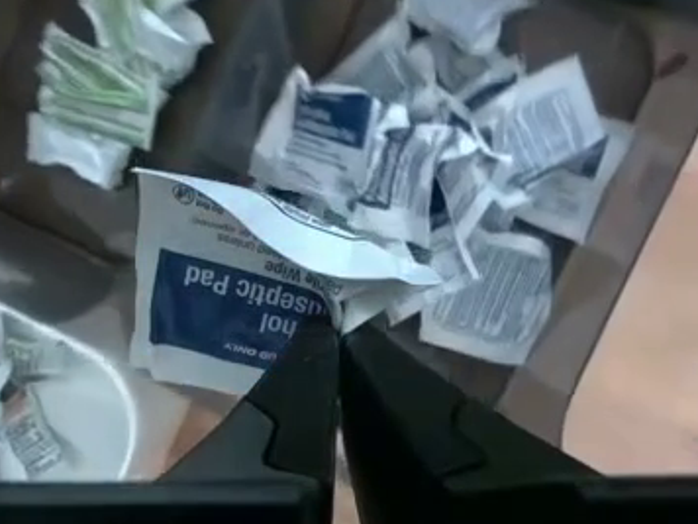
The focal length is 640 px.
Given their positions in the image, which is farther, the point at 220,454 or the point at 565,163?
the point at 565,163

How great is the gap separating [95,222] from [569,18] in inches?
8.41

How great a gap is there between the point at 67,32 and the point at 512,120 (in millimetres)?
195

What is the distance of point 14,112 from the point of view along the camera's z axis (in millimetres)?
277

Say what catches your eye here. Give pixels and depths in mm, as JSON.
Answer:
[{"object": "blue printed panel", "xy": [251, 293], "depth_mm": 114}]

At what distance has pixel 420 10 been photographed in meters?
0.24

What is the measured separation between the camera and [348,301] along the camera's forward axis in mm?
112

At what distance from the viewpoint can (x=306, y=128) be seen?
0.22m

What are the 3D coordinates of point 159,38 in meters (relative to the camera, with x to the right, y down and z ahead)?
(-0.076, -0.090, 0.247)

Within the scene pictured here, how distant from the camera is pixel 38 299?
20.8 centimetres

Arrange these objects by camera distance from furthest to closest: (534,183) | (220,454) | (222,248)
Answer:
(534,183)
(222,248)
(220,454)

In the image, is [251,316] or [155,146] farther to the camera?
[155,146]

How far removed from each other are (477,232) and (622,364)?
0.09 meters

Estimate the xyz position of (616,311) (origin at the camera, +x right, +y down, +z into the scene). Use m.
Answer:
(0.103, 0.019, 0.257)

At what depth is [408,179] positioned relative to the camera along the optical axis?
0.691 ft

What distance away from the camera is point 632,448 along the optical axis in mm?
256

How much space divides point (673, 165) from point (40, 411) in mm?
280

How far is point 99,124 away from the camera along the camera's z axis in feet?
0.86
